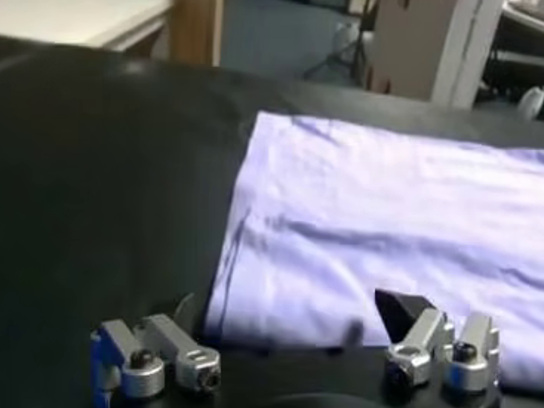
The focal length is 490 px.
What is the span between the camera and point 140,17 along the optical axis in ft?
2.88

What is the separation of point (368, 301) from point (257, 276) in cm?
6.3

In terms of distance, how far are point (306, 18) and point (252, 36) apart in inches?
47.95

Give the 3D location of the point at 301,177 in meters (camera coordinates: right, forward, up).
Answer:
(0.024, 0.388, 0.021)

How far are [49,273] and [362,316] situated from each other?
0.17 m

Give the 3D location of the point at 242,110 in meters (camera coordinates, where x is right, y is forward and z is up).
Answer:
(-0.031, 0.502, 0.097)

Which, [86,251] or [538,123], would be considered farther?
[538,123]

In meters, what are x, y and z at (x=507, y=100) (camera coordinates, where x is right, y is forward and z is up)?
(1.786, 3.655, 0.785)

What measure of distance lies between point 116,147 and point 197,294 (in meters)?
0.18

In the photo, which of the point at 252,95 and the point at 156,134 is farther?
the point at 252,95

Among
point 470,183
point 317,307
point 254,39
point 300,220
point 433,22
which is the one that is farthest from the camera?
point 254,39

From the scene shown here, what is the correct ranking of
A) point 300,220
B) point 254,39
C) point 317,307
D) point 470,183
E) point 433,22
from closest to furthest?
1. point 317,307
2. point 300,220
3. point 470,183
4. point 433,22
5. point 254,39

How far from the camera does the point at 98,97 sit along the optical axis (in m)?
0.48

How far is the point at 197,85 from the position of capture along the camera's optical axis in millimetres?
549

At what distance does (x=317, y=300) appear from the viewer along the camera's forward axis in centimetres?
26.4

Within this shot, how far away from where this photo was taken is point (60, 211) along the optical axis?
12.30 inches

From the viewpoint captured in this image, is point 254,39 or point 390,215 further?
point 254,39

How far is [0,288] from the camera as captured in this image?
0.25m

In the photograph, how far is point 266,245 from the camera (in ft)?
0.99

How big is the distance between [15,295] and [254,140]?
239 millimetres

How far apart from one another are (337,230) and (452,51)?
99.3cm

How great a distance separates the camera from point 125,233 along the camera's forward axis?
302mm

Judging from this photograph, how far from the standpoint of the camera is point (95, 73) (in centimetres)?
54.0
